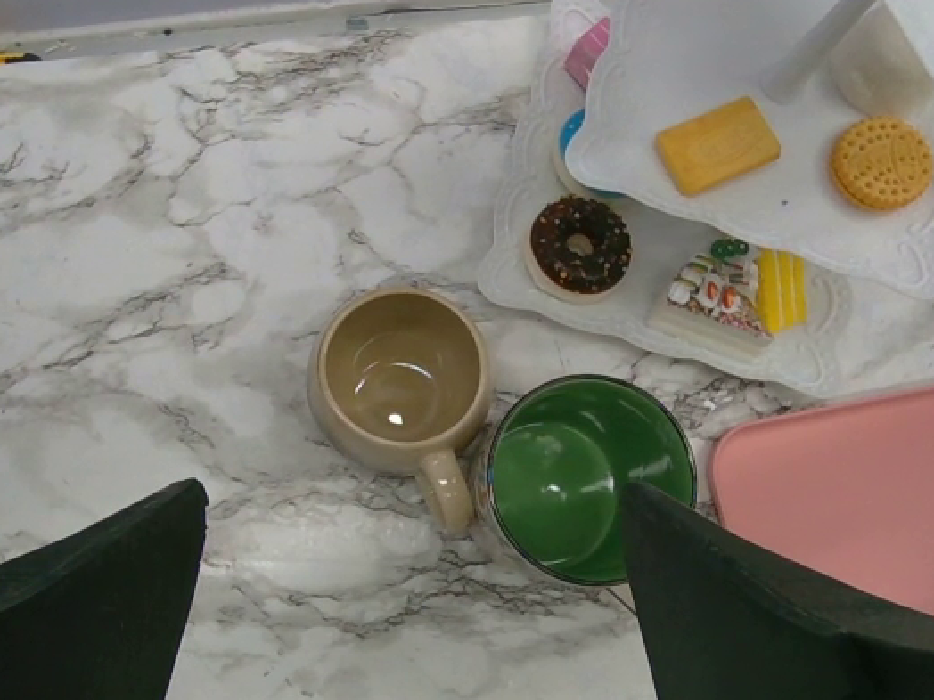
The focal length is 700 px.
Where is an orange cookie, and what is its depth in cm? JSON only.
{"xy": [883, 159], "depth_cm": 34.5}
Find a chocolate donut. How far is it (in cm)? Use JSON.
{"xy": [581, 241], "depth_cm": 44.9}
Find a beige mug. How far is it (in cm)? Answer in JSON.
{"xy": [398, 392], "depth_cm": 42.6}
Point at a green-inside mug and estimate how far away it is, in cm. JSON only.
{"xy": [585, 435], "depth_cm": 40.6}
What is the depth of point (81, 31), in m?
0.478
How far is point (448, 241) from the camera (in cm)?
46.6
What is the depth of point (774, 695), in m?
0.081
